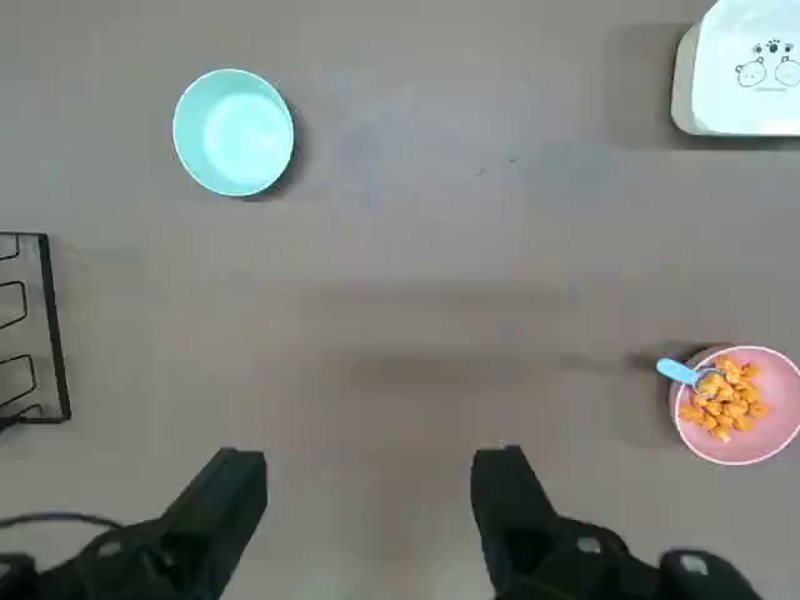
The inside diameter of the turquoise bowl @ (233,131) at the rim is 0.113 m.
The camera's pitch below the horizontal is 79 degrees.
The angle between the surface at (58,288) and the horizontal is 0 degrees.
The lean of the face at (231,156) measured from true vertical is 87 degrees.
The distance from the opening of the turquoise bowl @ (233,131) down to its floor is 0.039 m.
